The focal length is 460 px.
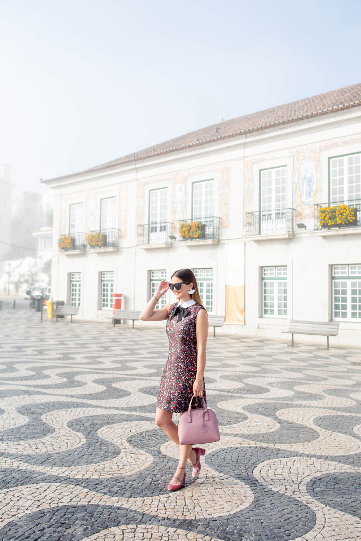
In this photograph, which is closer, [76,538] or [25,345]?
[76,538]

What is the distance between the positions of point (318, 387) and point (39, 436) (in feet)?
15.1

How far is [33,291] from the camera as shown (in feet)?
147

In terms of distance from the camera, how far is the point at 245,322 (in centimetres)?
1767

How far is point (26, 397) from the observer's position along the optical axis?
628 cm

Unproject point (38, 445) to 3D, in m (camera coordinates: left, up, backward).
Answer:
(1.33, -1.64, -4.34)

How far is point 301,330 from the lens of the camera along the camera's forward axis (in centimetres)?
1356

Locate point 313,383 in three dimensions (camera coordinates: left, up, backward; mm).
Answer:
(-2252, -1910, -7852)

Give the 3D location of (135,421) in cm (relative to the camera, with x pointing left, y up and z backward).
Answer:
(51, -172, -527)

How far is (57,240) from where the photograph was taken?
25.7 m

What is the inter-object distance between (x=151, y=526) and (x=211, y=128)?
22.5 m

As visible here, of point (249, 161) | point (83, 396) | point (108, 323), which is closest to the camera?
point (83, 396)

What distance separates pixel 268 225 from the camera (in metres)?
17.2

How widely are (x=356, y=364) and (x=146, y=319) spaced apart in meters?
7.97

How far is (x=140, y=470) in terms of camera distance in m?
3.79

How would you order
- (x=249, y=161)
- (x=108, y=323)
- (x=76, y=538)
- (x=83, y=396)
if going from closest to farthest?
(x=76, y=538), (x=83, y=396), (x=249, y=161), (x=108, y=323)

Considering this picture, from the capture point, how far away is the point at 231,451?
4332 millimetres

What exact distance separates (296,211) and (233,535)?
48.5ft

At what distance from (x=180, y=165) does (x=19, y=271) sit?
172 feet

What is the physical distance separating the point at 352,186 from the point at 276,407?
1141cm

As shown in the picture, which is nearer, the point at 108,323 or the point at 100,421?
the point at 100,421

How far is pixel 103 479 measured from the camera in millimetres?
3572
